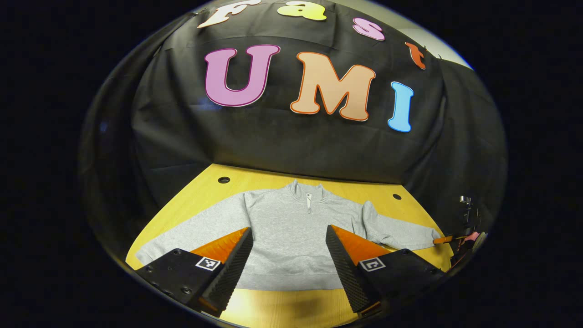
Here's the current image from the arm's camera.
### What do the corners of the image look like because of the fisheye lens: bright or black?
Black

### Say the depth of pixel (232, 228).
32 cm

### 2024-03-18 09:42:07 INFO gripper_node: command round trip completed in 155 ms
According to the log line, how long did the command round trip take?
155 ms

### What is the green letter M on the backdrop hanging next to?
The M isn't green but orange-tan, and it hangs between the U and the I.

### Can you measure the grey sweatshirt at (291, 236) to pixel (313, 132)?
43 cm

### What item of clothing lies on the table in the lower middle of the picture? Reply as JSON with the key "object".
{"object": "sweatshirt"}

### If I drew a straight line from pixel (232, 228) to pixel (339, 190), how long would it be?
46 cm

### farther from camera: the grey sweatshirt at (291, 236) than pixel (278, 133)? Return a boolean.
false

